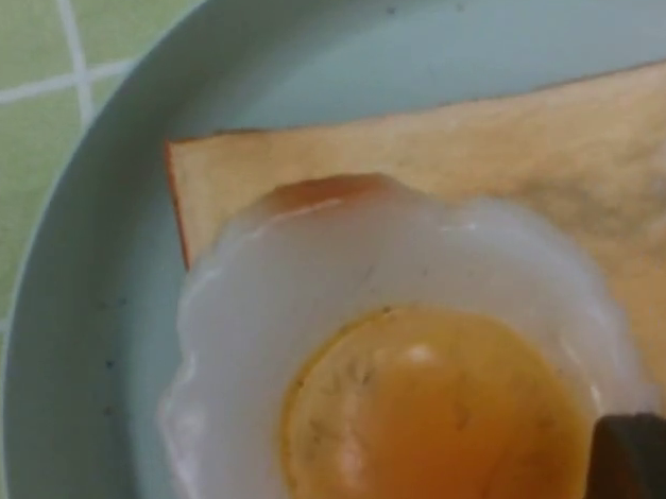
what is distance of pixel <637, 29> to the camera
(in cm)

I'd say 18.4 cm.

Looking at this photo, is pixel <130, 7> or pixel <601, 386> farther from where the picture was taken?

Pixel <130, 7> is more distant.

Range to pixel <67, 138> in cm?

The camera is 20.3 cm from pixel <67, 138>.

